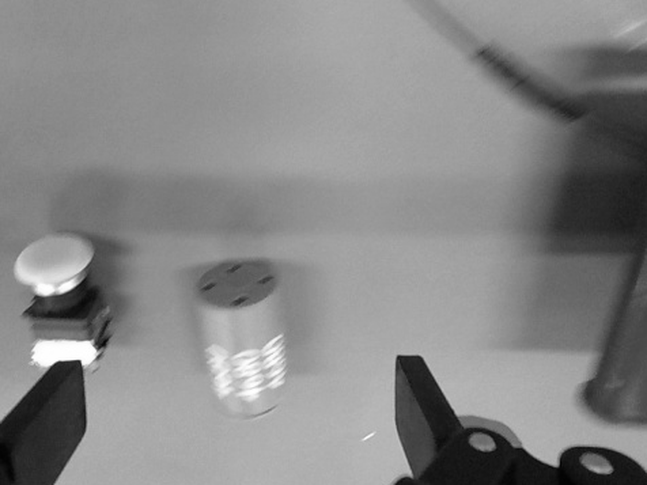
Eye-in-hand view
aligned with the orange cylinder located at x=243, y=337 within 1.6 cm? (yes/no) no
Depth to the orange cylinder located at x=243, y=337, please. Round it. about 27 cm
